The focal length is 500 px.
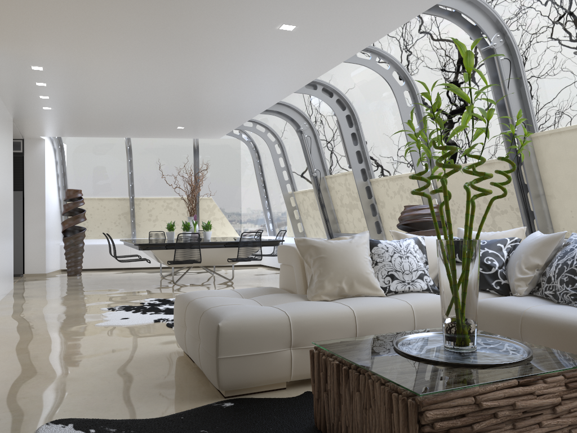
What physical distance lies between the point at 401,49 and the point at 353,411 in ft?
16.7

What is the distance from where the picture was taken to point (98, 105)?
7706 millimetres

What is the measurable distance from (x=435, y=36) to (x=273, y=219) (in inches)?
298

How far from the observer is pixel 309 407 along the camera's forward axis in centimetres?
275

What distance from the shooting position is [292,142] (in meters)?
10.4

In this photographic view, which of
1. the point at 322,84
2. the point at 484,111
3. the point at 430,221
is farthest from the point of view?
the point at 322,84

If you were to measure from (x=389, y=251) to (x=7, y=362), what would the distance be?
3.04 metres

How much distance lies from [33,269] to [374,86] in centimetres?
800

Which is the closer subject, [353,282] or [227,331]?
[227,331]

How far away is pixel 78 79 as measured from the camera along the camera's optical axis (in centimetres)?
634

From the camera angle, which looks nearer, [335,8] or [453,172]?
[453,172]

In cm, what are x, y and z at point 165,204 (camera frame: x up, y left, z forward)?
(28, 299, 1218)

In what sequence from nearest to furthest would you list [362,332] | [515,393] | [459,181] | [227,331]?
[515,393] → [227,331] → [362,332] → [459,181]

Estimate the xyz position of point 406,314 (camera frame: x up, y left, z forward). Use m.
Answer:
(-0.66, -0.80, 3.38)

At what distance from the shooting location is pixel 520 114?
239 cm

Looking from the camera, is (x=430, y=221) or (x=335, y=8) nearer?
(x=335, y=8)

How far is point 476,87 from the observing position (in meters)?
5.68

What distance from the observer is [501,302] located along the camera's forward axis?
340cm

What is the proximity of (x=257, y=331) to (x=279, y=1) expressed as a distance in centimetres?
280

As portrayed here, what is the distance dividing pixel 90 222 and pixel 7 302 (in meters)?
5.31

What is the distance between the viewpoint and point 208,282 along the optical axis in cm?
895

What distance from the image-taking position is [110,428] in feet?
8.22

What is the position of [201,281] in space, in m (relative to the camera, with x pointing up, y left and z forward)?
(-1.19, 1.59, 9.15)
